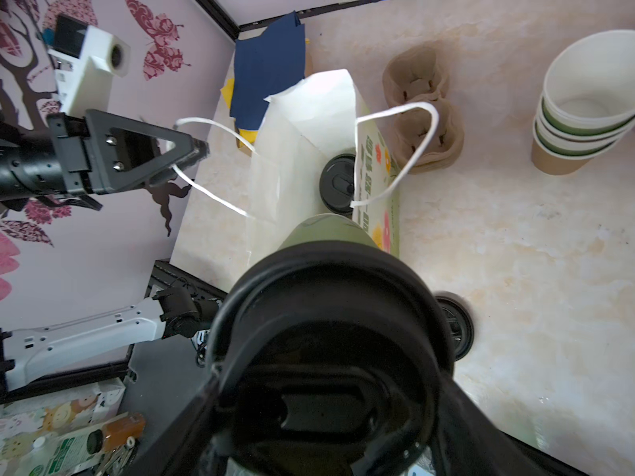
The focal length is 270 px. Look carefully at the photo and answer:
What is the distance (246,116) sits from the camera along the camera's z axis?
660mm

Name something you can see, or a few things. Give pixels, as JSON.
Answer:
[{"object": "brown pulp carrier", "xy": [420, 119]}]

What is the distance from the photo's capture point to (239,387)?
3.11 inches

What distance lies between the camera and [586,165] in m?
0.36

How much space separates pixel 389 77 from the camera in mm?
470

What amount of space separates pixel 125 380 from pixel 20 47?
0.78 metres

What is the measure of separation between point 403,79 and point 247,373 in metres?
0.54

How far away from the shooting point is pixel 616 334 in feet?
1.06

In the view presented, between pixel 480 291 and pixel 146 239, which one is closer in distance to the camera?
pixel 480 291

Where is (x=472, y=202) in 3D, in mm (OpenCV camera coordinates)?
(256, -56, 425)

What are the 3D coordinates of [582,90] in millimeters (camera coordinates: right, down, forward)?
(309, -161, 289)

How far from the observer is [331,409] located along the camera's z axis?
0.08 m

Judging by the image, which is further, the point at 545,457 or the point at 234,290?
the point at 545,457

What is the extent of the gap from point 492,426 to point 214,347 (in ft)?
0.27

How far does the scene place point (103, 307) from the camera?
762mm

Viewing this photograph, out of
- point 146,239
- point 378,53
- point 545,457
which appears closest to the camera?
point 545,457

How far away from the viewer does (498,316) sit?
387 mm

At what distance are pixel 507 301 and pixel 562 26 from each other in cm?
42.0
